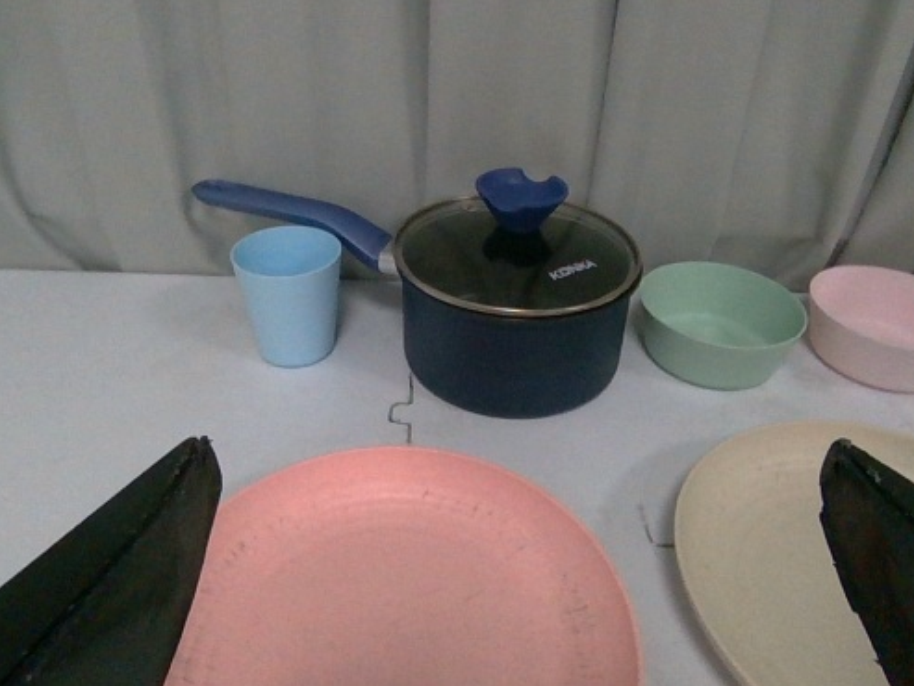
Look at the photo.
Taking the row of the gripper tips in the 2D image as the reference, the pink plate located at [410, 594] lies below it.
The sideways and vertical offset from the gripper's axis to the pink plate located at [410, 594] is 2.2 centimetres left and 25.8 centimetres down.
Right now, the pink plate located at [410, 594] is 31.2 centimetres from the gripper tips.
